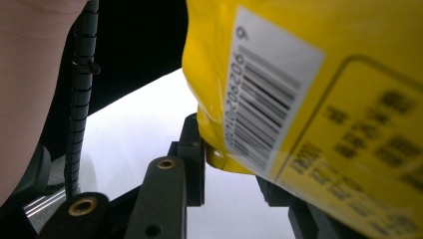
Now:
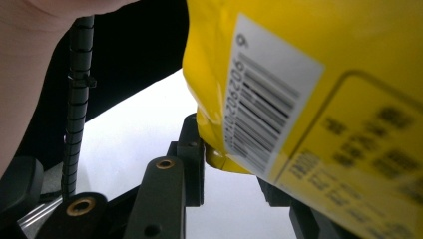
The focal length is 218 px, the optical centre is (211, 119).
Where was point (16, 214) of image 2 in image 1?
[22, 200]
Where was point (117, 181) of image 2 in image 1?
[121, 172]
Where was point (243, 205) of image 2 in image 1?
[248, 197]
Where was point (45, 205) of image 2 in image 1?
[47, 197]
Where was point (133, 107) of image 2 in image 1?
[138, 99]
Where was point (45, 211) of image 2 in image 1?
[45, 203]
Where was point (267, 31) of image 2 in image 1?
moved
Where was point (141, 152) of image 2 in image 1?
[145, 144]
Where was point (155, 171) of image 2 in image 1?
on the gripper
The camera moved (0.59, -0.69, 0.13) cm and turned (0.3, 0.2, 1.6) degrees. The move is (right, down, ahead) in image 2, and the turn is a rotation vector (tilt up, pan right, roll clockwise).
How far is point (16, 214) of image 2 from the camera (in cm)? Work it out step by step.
Same point in image 1: (22, 200)
Lens distortion: small
Corrected for the turn = (22, 200) rotated by (-0.3, -0.2, -1.6) degrees = (23, 207)
Shift in x = 23 - 16 = 7 px, too small to triangulate
Depth by eye ≈ 21.4 cm
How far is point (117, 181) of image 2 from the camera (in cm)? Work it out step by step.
Same point in image 1: (121, 172)
Lens distortion: small
Corrected for the turn = (121, 172) rotated by (-0.3, -0.2, -1.6) degrees = (122, 176)
Shift in x = 122 - 117 = 5 px, too small to triangulate
Depth by eye ≈ 27.2 cm
